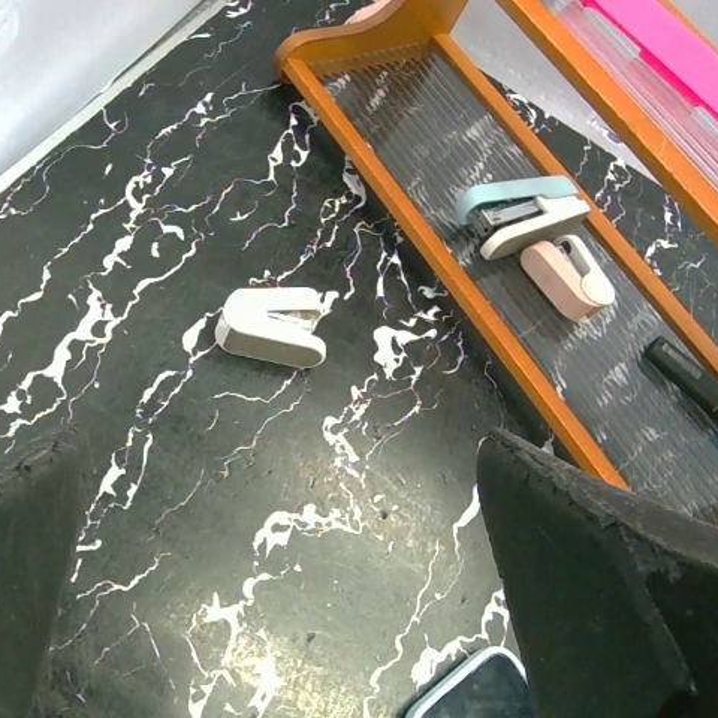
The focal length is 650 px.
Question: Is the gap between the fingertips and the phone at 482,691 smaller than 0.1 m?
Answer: nope

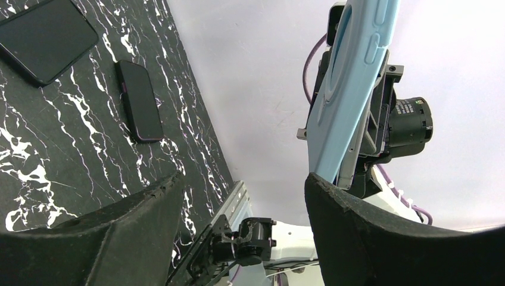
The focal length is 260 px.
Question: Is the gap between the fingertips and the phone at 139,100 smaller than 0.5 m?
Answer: yep

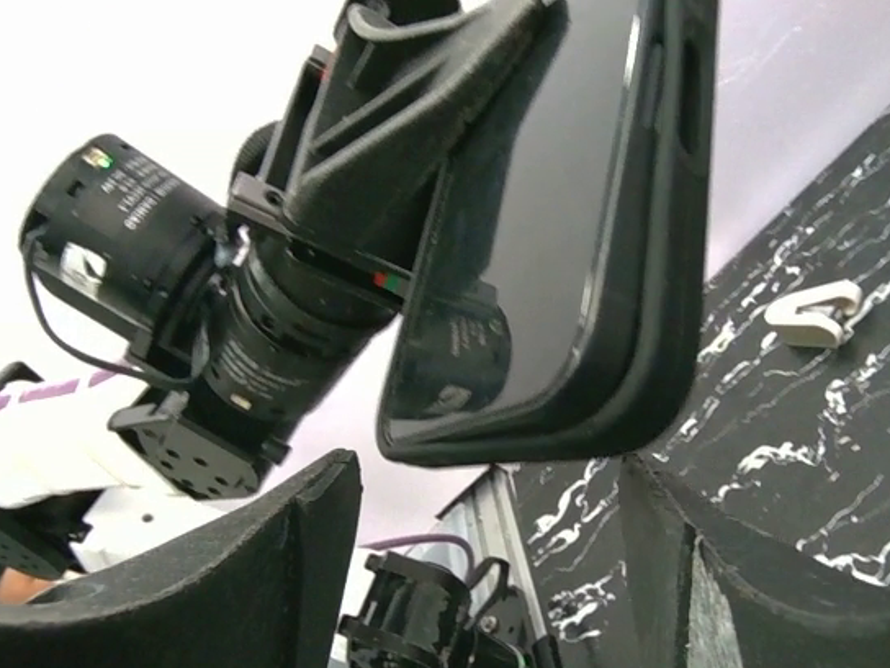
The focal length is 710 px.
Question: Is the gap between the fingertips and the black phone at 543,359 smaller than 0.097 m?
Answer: yep

